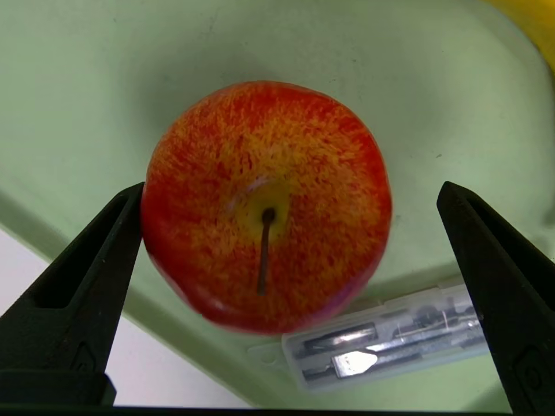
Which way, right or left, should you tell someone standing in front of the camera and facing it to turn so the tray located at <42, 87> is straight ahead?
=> Right
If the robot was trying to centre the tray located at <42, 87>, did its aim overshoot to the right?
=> Yes
